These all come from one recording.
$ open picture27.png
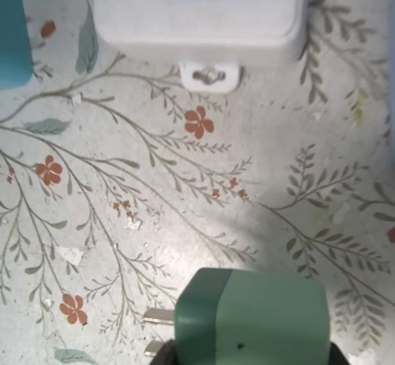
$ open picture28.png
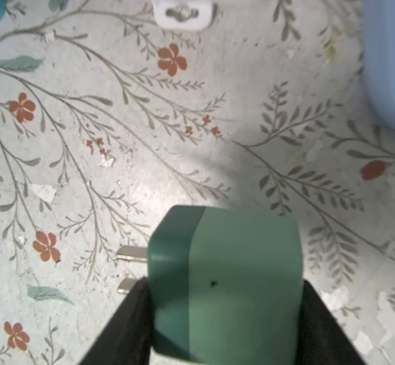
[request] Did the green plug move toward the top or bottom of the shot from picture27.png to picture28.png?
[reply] top
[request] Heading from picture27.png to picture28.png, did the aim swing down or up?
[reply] down
